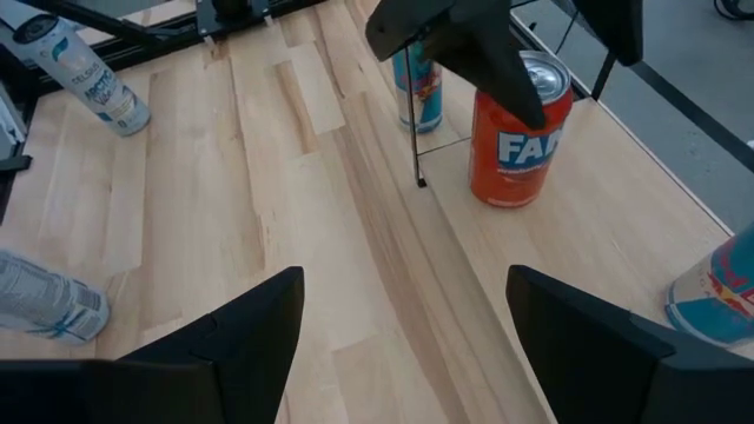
is the orange aluminium can at x=511, y=148 more right than the gripper fingers
(yes/no)
Answer:
yes
If the gripper moves 20 cm in the direction it points, is it still short of the orange aluminium can at x=511, y=148, or not? (yes/no)
Answer:
no
